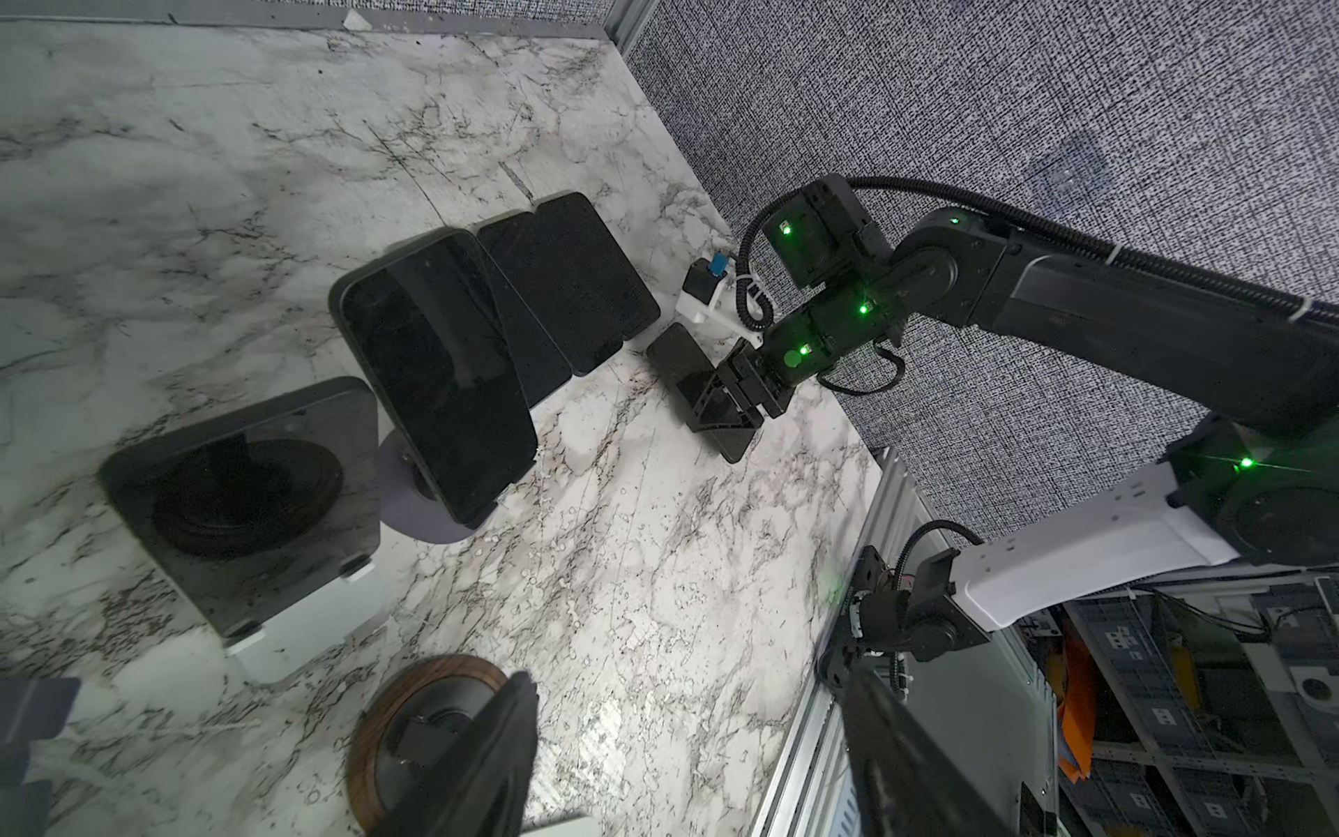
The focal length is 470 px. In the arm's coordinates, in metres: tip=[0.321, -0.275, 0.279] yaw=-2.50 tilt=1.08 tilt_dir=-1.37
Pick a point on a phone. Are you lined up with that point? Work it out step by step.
Phone: at (239, 496)
Where the gripper would land if it went straight down: (409, 689)
Gap right in the picture: about -0.091 m
Gap up in the picture: about 0.058 m
Picture right, in the arm's axes = (cos(yaw), sin(yaw)) = (cos(-2.50), sin(-2.50)) = (-0.801, -0.598)
Picture up, in the arm's axes = (-sin(yaw), cos(yaw)) = (0.598, -0.801)
Move = gap right * picture right + gap up * picture up = -0.091 * (-0.801, -0.598) + 0.058 * (0.598, -0.801) = (0.108, 0.008) m
Target = tip + move = (0.321, -0.275) + (0.108, 0.008) = (0.429, -0.267) m
Length of the move = sqrt(0.108^2 + 0.008^2) = 0.108 m
Lined up (within 0.02 m)? 0.108 >= 0.02, so no
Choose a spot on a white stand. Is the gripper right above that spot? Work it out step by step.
White stand: at (304, 623)
Where the gripper would land if it went straight down: (409, 689)
Gap right in the picture: about -0.059 m
Gap up in the picture: about 0.031 m
Picture right, in the arm's axes = (cos(yaw), sin(yaw)) = (cos(-2.50), sin(-2.50)) = (-0.801, -0.598)
Picture up, in the arm's axes = (-sin(yaw), cos(yaw)) = (0.598, -0.801)
Move = gap right * picture right + gap up * picture up = -0.059 * (-0.801, -0.598) + 0.031 * (0.598, -0.801) = (0.066, 0.010) m
Target = tip + move = (0.321, -0.275) + (0.066, 0.010) = (0.387, -0.265) m
Length of the move = sqrt(0.066^2 + 0.010^2) = 0.067 m
Lined up (within 0.02 m)? 0.067 >= 0.02, so no
